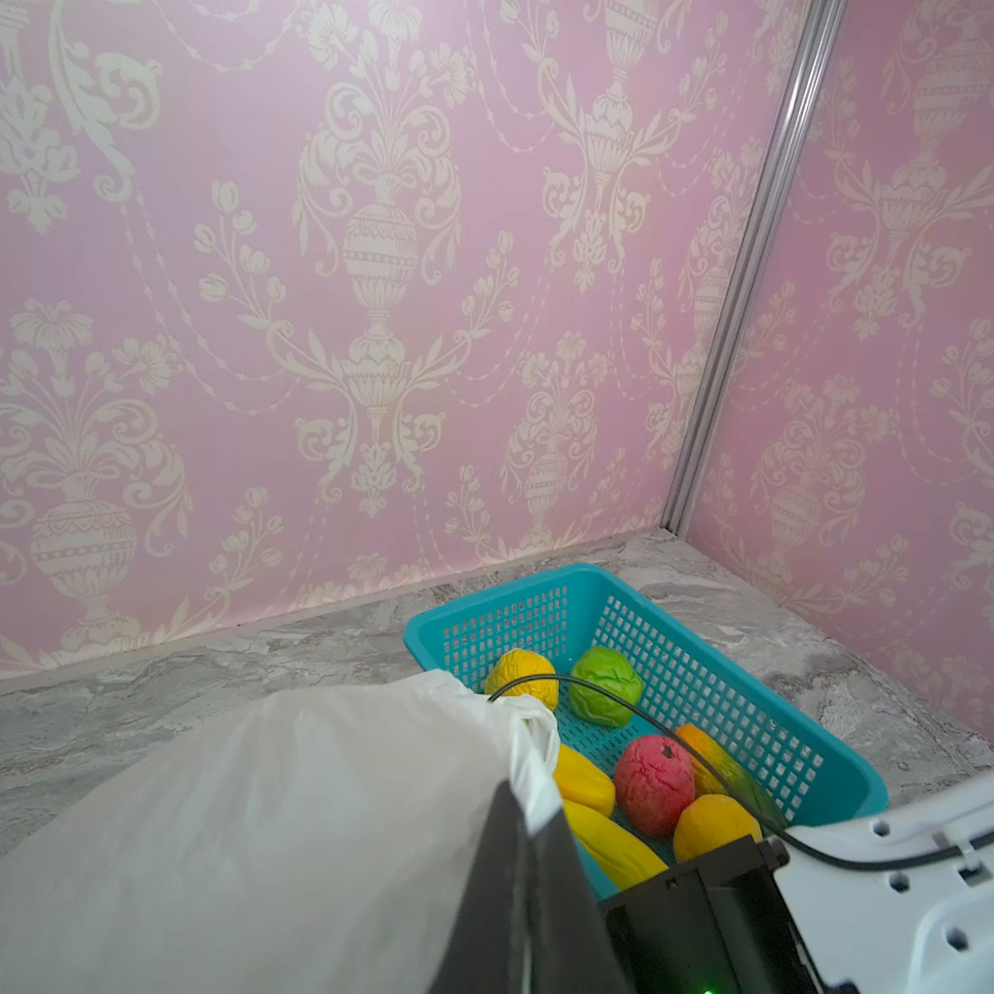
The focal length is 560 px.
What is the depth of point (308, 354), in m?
0.584
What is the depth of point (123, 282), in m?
0.476
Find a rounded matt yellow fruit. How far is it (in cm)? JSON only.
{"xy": [714, 819], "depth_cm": 43.5}
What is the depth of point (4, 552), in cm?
50.0
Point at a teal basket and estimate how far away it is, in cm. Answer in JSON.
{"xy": [571, 609], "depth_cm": 65.4}
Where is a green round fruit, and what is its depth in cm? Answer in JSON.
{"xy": [604, 668], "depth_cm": 56.8}
